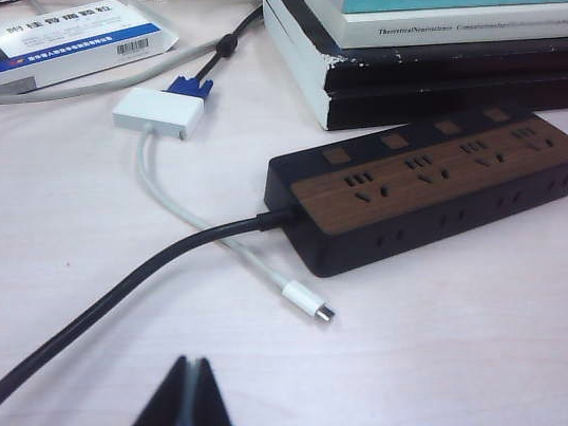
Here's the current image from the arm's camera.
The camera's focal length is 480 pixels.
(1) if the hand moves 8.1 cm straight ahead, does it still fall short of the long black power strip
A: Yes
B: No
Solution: A
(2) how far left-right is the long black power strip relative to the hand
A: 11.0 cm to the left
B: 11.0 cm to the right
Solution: B
